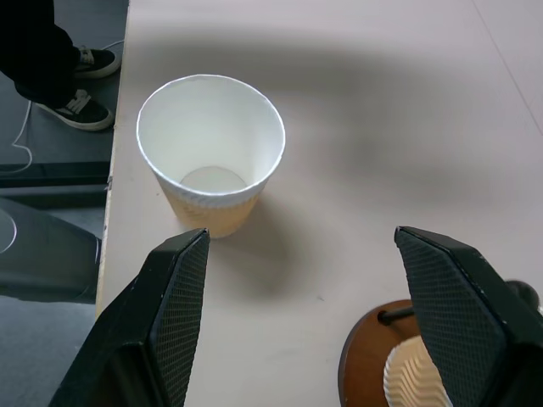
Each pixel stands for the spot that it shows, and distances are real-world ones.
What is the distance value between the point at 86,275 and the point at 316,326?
300mm

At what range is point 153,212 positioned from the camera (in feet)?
0.778

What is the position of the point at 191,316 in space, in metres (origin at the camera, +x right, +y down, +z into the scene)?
(-0.019, 0.028, 0.083)

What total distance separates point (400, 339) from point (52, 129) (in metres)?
1.262

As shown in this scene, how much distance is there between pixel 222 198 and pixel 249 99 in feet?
0.208

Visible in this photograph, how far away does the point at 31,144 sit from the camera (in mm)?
1088

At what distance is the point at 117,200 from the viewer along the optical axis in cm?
23.6

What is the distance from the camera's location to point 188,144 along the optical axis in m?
0.216

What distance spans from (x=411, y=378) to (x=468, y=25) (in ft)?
1.316

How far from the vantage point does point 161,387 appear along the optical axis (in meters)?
0.063

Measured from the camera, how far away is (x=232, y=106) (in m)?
0.196

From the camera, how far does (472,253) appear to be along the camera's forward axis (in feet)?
0.251

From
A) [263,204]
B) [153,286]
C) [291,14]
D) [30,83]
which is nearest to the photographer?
[153,286]

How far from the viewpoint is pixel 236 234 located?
24.1cm

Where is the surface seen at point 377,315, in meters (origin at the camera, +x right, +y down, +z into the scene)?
(0.075, 0.075, 0.226)

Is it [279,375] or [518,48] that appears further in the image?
[518,48]

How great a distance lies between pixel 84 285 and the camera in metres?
0.393

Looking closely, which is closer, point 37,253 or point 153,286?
point 153,286

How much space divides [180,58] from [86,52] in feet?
3.633

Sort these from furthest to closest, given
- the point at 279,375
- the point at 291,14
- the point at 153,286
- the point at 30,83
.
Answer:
1. the point at 30,83
2. the point at 291,14
3. the point at 279,375
4. the point at 153,286

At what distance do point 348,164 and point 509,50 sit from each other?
0.278 m

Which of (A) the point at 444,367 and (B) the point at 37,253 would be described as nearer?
(A) the point at 444,367

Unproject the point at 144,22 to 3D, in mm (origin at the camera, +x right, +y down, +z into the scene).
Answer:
(-113, -168, 307)
